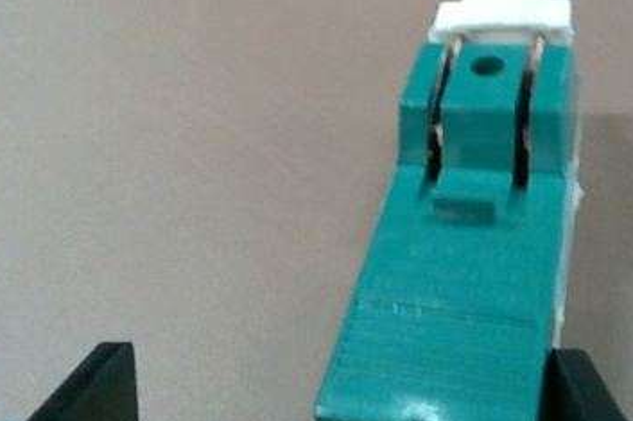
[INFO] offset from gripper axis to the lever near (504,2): Right: 4.5 cm, then up: 9.3 cm
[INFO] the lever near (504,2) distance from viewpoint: 19.9 cm
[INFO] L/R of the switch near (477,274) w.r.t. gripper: Right
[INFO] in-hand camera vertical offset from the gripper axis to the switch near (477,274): Up: 3.0 cm
